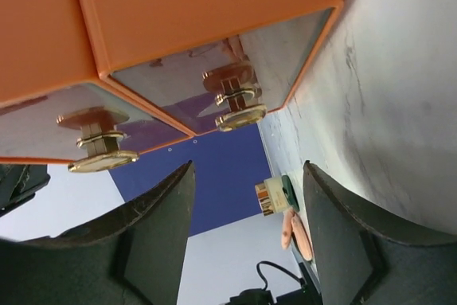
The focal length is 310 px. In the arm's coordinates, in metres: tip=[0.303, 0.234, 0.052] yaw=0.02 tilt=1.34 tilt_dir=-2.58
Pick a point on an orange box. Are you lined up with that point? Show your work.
Orange box: at (209, 25)
Spot straight below the gripper: (337, 142)
Gap right in the picture ≈ -0.039 m
Gap up in the picture ≈ 0.069 m
Picture right, in the arm's axes = (cos(yaw), sin(yaw)) = (cos(0.02), sin(0.02)) = (1.000, 0.020)
Picture up, in the arm's axes = (-sin(yaw), cos(yaw)) = (-0.020, 1.000)
Move = gap right * picture right + gap up * picture up = -0.039 * (1.000, 0.020) + 0.069 * (-0.020, 1.000) = (-0.040, 0.068) m
Target = tip + move = (0.303, 0.234) + (-0.040, 0.068) = (0.263, 0.302) m
Length of the move = sqrt((-0.040)^2 + 0.068^2) = 0.079 m
Lined up (within 0.02 m)? 0.079 >= 0.02, so no
